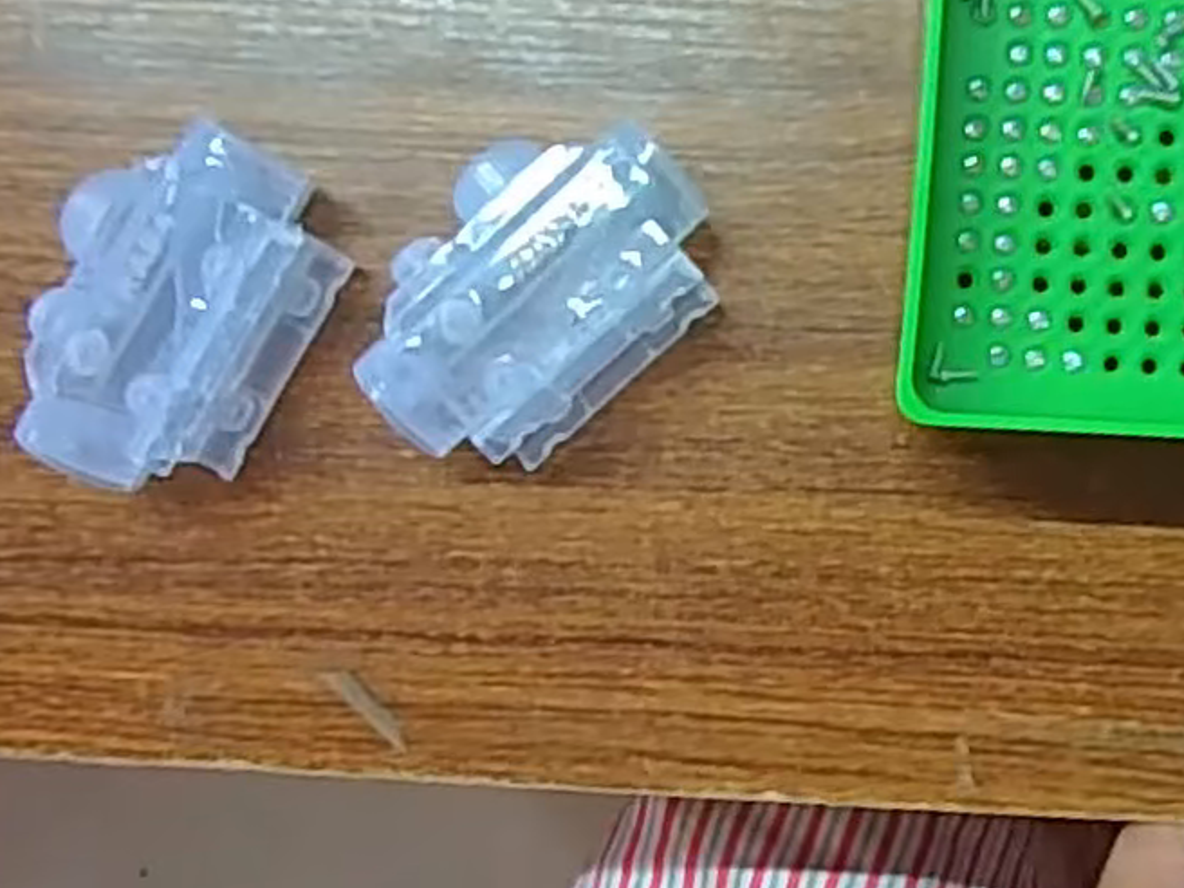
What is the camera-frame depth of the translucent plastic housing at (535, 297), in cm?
23.8
